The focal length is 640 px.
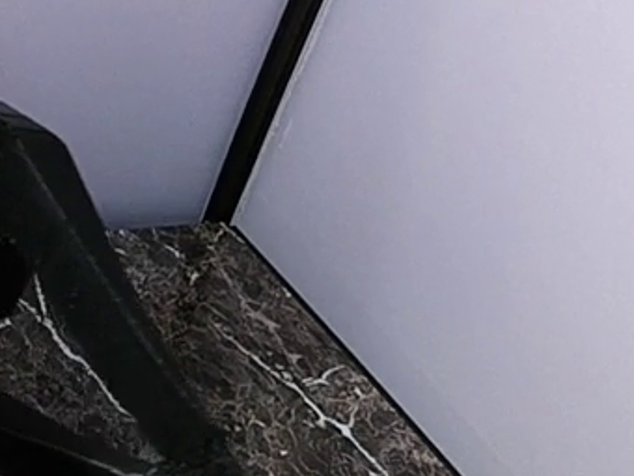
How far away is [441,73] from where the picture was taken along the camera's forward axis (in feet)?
2.22

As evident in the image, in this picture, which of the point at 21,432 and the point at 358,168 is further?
the point at 358,168

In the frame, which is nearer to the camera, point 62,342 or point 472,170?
point 62,342

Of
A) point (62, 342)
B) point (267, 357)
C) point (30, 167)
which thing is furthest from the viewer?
point (267, 357)

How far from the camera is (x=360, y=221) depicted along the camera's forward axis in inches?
30.11

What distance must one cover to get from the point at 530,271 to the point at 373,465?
9.76 inches

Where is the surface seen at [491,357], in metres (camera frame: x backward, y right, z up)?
(-0.650, 0.185, -0.122)

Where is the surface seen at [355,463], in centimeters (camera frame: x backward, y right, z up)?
(-59.4, 4.0, -21.8)

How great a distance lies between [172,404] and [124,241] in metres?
0.68

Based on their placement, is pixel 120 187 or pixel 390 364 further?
pixel 120 187

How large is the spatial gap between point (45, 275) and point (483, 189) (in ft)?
1.95

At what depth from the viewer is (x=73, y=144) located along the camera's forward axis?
70.3 centimetres

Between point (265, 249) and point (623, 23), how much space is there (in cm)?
54.3

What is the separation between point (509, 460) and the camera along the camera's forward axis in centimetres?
63.3

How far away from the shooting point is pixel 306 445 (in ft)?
1.93

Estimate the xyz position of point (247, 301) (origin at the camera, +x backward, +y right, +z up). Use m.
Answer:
(-0.743, -0.082, -0.074)

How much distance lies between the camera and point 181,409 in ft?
0.31

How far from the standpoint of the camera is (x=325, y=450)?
593mm

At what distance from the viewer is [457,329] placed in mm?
677

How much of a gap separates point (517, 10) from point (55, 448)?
63.0 centimetres

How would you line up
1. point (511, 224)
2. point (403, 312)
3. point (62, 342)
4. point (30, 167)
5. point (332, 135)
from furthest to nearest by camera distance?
point (332, 135)
point (403, 312)
point (511, 224)
point (62, 342)
point (30, 167)

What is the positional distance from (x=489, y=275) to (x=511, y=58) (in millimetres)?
223

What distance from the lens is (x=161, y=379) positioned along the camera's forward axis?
96mm
